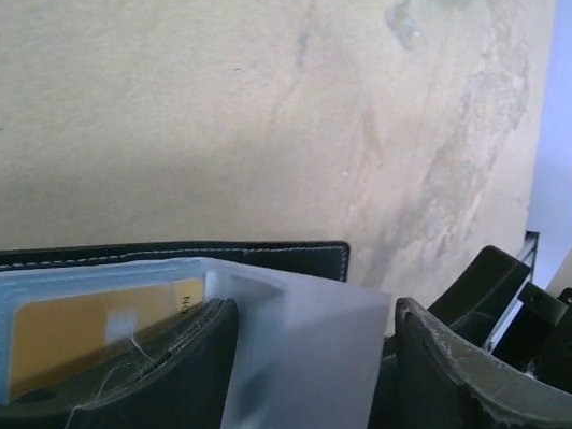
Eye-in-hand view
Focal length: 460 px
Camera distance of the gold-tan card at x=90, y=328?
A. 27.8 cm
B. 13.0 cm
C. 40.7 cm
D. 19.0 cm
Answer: B
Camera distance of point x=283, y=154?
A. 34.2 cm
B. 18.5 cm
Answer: B
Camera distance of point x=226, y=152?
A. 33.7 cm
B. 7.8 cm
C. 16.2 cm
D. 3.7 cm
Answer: C
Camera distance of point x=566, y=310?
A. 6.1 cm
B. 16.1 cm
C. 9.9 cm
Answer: B
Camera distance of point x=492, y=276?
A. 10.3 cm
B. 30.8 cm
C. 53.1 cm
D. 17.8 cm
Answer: D
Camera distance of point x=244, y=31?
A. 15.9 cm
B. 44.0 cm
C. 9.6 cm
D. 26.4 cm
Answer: A
